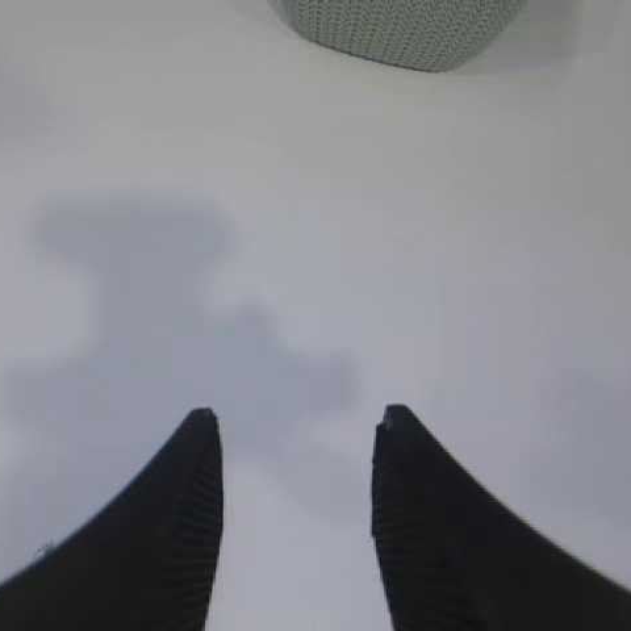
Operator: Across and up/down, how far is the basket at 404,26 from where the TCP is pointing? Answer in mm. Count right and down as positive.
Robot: [65, -58]
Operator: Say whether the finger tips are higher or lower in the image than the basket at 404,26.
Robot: lower
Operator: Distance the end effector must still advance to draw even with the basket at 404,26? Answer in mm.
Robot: 275
